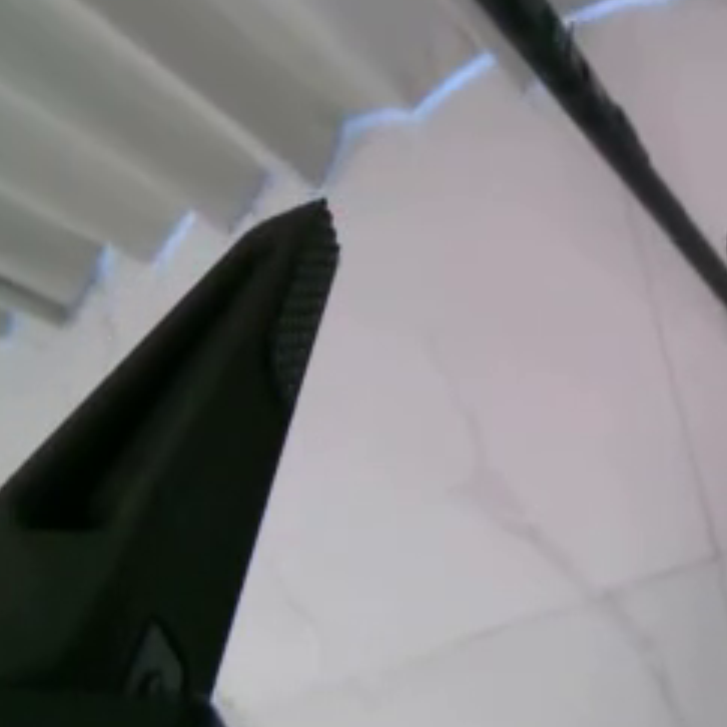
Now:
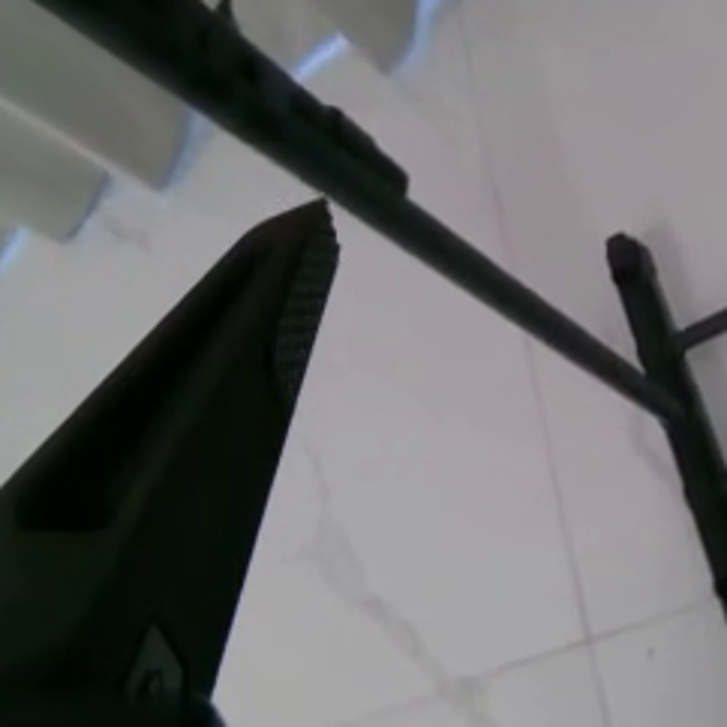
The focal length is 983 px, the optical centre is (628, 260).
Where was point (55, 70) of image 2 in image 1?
[244, 80]
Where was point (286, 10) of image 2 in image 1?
[439, 32]
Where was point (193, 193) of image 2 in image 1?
[348, 189]
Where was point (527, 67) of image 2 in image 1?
[648, 91]
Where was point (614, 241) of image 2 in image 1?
out of view
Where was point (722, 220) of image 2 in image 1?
out of view
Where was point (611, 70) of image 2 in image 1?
[723, 95]
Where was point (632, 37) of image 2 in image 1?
out of view
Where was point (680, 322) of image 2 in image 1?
out of view
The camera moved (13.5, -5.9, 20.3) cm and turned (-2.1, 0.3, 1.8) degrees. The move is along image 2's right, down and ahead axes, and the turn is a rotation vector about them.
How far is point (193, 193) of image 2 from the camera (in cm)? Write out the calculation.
In image 1: (348, 189)
Lens distortion: small
With the camera's turn undone = (348, 189) rotated by (2.1, -0.3, -1.8) degrees = (339, 162)
Shift in x = 339 − 193 = 146 px
Pixels from centre = 339 − 628 = -289 px
Depth = (focal length × move right − pixels from centre × move ahead) ÷ shift = (983 × 13.5 − (-289) × 20.3) ÷ 146 = (13270.5 − (-5866.7)) ÷ 146 = 19137.2 ÷ 146 = 131.1 cm
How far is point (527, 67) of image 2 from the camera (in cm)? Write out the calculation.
In image 1: (648, 91)
Lens distortion: small
With the camera's turn undone = (648, 91) rotated by (2.1, -0.3, -1.8) degrees = (637, 53)
Shift in x = 637 − 527 = 110 px
Pixels from centre = 637 − 628 = 9 px
Depth = (focal length × move right − pixels from centre × move ahead) ÷ shift = (983 × 13.5 − 9 × 20.3) ÷ 110 = (13270.5 − 182.7) ÷ 110 = 13087.8 ÷ 110 = 119.0 cm
